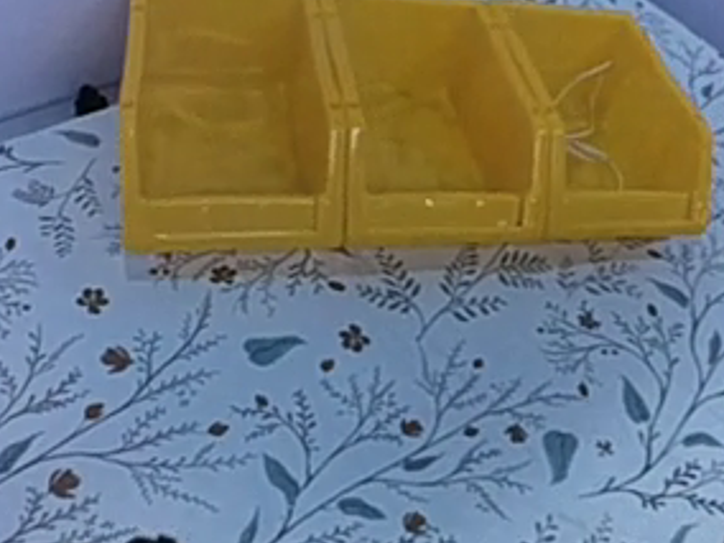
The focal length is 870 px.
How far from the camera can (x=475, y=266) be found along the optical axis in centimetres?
52.0

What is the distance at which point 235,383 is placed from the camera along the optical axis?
0.439 meters

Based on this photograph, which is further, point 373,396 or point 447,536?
point 373,396

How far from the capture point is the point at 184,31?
0.542m

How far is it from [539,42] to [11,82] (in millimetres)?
368

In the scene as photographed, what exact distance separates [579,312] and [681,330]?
0.223 ft

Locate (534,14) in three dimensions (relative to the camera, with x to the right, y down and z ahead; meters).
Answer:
(0.120, -0.179, 0.579)

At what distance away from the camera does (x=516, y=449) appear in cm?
44.1

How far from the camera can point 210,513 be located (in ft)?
1.283

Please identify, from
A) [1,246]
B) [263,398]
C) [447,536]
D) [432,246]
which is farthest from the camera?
[432,246]

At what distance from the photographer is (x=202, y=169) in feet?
1.725

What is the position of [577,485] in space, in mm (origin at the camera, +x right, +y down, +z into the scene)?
(108, 112, 432)

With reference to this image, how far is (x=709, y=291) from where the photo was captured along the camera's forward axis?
21.21 inches

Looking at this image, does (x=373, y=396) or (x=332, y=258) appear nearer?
(x=373, y=396)

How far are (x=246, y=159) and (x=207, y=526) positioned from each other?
24.1cm

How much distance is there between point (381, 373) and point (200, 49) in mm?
251

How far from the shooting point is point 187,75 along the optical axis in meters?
0.569

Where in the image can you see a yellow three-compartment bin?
(406, 146)
